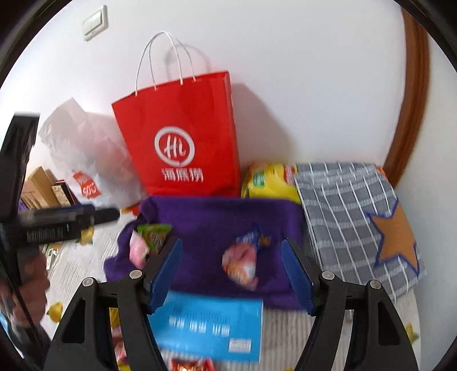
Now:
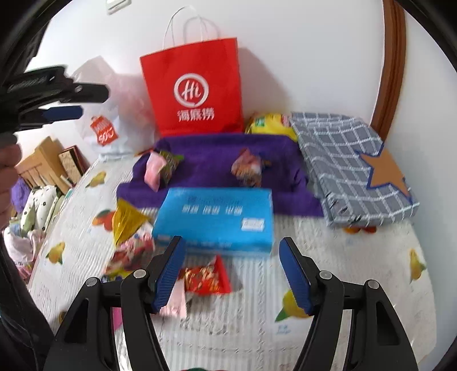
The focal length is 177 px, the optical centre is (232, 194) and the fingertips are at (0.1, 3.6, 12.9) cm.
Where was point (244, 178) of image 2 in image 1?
[235, 281]
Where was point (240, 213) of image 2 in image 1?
[228, 334]
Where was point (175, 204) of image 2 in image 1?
[161, 313]
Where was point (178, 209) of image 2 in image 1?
[164, 320]
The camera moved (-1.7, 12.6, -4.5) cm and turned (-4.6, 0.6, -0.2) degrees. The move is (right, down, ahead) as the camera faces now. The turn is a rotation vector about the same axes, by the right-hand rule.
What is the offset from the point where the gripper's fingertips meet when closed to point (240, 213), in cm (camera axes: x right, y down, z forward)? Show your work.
In image 1: (228, 334)
Lens distortion: too large to triangulate
Depth ≈ 21.6 cm
Right of the camera = (x - centre x) × depth / focal length = (240 - 232) × 21.6 / 177 = 1.0 cm
Down from the camera = (y - centre y) × depth / focal length = (213 - 194) × 21.6 / 177 = 2.3 cm
Offset = (right, down, depth) - fingertips = (1.0, 2.3, 21.6) - (0.1, 3.6, 12.9) = (0.9, -1.3, 8.7) cm
Is that point where the fingertips would close? no
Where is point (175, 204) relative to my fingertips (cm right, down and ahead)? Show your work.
In image 1: (161, 313)
Lens distortion: too large to triangulate
Depth ≈ 23.4 cm
Right of the camera ≈ -7.8 cm
Down from the camera ≈ 1.4 cm
Offset = (right, down, depth) - fingertips = (-7.8, 1.4, 23.4) - (0.1, 3.6, 12.9) = (-7.9, -2.2, 10.5) cm
Is that point where the fingertips would close? no
